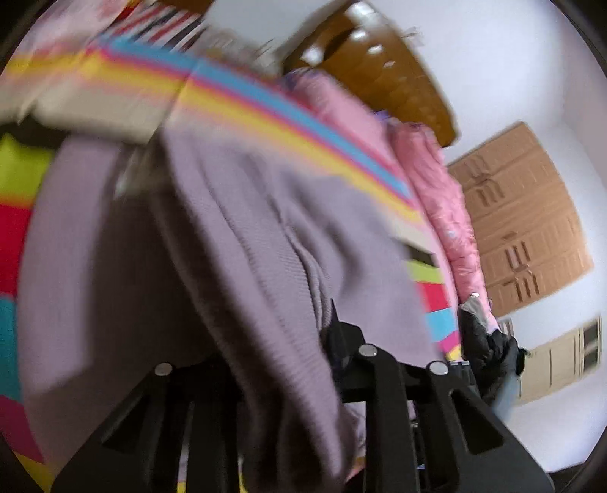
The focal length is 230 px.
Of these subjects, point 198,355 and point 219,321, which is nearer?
point 219,321

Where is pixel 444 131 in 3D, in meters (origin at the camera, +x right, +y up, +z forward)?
(1.395, 1.173, 1.771)

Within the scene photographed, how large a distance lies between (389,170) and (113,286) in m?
0.65

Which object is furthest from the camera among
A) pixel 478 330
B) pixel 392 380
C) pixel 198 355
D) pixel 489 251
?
pixel 489 251

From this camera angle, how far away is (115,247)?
0.11 meters

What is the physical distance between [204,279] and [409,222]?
0.52 meters

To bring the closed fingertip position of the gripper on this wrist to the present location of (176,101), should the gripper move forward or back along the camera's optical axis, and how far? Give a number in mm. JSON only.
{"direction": "forward", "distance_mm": 57}

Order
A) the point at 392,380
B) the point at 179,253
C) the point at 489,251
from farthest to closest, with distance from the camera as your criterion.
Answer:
the point at 489,251
the point at 179,253
the point at 392,380

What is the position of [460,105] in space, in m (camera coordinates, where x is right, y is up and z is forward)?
(1.557, 1.427, 1.578)

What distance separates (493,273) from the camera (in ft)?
6.69

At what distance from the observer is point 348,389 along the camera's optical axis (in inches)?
2.59

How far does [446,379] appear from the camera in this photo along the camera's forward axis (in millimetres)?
59

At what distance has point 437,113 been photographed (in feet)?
5.13

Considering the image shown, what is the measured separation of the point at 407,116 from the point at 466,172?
4.926 feet

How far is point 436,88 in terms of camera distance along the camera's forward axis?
1.34 metres

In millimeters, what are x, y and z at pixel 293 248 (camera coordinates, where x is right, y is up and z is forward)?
(-4, 1, 111)

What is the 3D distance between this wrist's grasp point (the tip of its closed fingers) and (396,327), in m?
0.10

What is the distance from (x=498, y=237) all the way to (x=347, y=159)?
2733 millimetres

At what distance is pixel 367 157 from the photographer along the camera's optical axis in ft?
1.64

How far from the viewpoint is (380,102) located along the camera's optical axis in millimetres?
1363

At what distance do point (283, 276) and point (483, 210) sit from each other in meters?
3.06

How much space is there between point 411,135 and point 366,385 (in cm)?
145.0

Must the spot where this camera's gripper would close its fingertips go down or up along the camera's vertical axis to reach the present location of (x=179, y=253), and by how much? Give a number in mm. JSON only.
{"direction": "up", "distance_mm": 34}

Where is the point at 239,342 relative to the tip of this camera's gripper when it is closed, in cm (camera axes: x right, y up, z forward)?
(-2.1, 0.4, -5.8)

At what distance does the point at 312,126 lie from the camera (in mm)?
370

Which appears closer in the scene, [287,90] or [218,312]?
[218,312]

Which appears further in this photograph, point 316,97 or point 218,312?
point 316,97
